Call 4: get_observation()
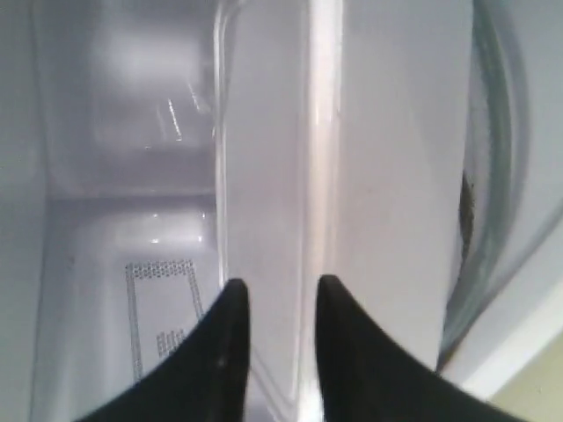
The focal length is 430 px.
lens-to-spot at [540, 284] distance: 0.152 metres
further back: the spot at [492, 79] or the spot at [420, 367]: The spot at [492, 79]
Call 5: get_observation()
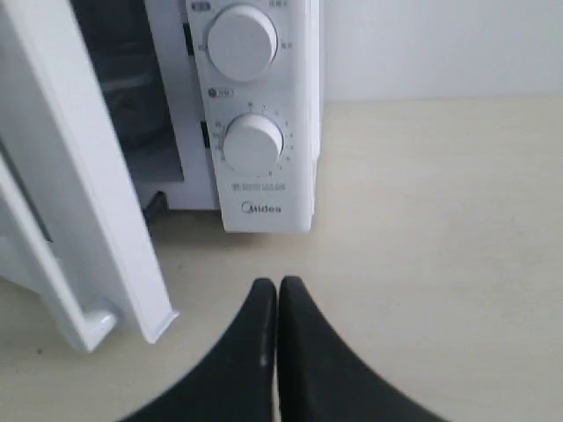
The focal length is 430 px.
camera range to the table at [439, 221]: 0.425 metres
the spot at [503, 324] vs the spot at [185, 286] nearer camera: The spot at [503, 324]
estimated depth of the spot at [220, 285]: 0.376 metres
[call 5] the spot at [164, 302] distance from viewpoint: 0.285 metres
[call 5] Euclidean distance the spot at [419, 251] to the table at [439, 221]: 0.051 metres
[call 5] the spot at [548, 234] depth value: 0.399 metres
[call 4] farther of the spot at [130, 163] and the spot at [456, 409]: The spot at [130, 163]
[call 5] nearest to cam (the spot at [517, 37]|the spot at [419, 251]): The spot at [419, 251]
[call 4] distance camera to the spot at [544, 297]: 0.151 metres
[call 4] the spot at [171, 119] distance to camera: 0.363 metres
